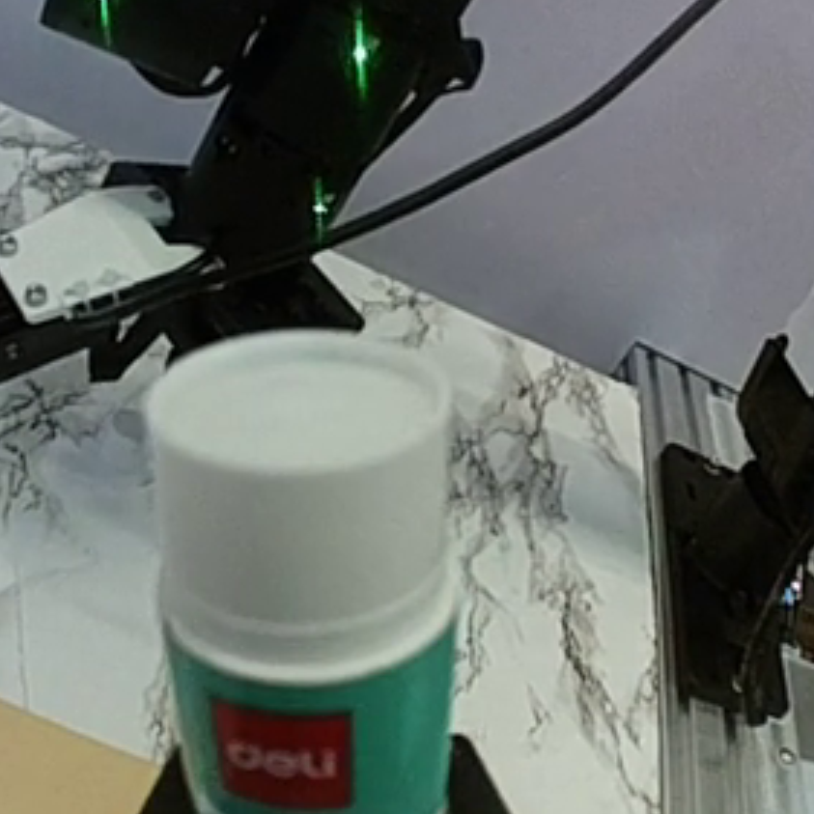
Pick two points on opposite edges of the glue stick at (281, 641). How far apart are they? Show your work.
Real size ≈ 1.7 cm
Opposite edges: (165, 647), (460, 633)
Size in the image = sqrt((460 - 165)^2 + (647 - 633)^2) = 295 px
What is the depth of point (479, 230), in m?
0.69
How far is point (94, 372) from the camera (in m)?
0.43
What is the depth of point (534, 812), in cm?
34.8
